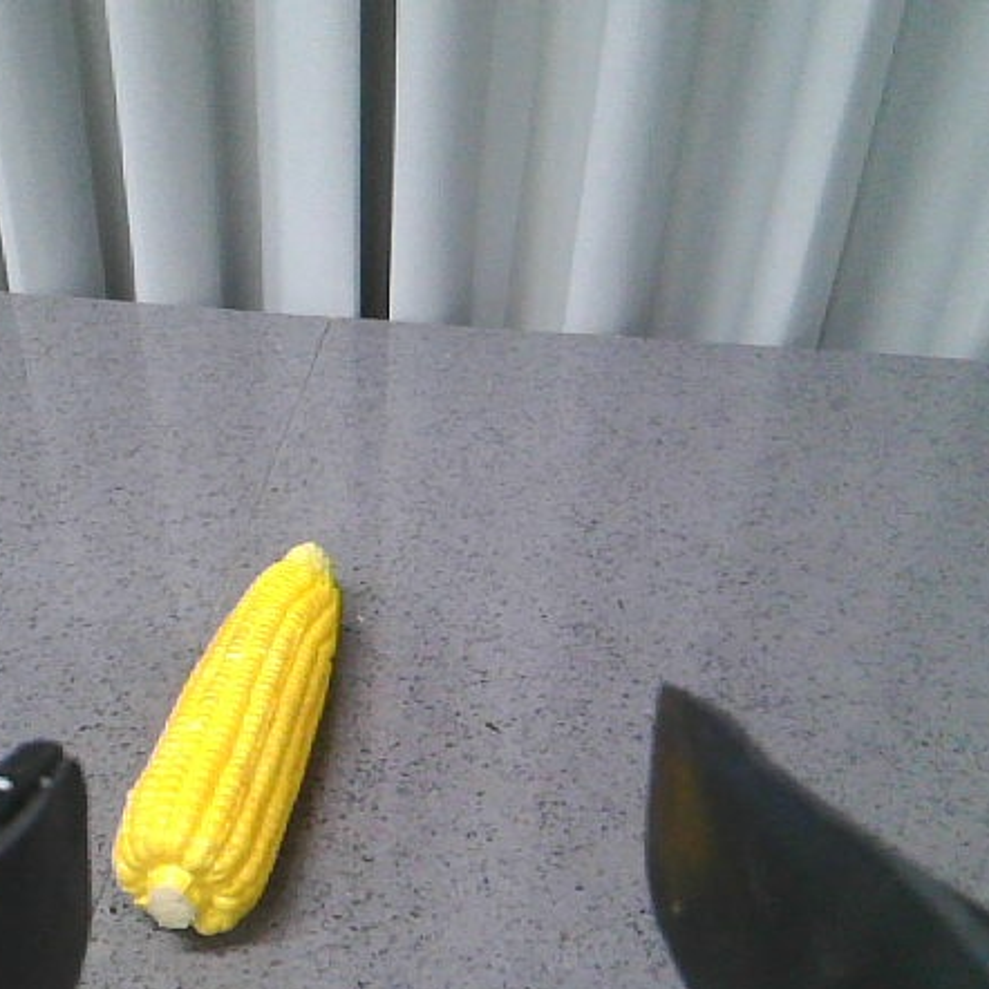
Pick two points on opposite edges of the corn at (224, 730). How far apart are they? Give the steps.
Actual size ≈ 4.9 cm
Endpoints: (172, 713), (308, 758)
Apparent size = √((308 − 172)² + (758 − 713)²) = 143 px
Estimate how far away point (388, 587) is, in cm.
49.4
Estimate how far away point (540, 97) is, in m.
0.650
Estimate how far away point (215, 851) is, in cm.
32.4
